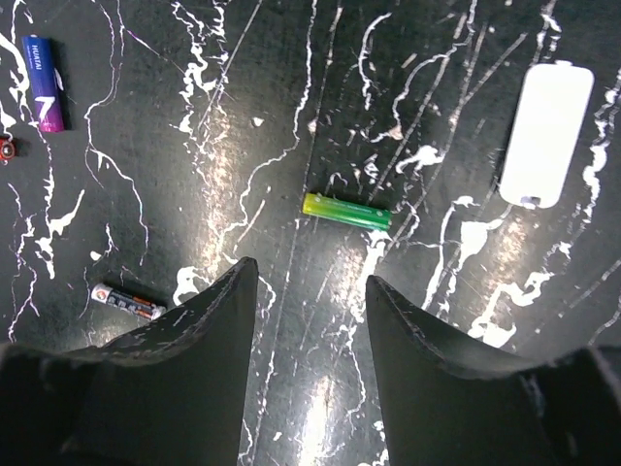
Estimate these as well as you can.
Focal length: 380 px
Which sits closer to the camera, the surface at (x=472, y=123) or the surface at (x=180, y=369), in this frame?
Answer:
the surface at (x=180, y=369)
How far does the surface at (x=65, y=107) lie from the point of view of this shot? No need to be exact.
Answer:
19 centimeters
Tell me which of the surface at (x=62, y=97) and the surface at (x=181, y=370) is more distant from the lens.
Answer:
the surface at (x=62, y=97)
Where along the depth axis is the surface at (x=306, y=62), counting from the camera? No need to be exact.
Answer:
17 centimeters
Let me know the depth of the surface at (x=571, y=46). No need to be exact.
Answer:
16 centimeters
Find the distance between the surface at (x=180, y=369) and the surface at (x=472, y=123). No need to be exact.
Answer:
16 centimeters
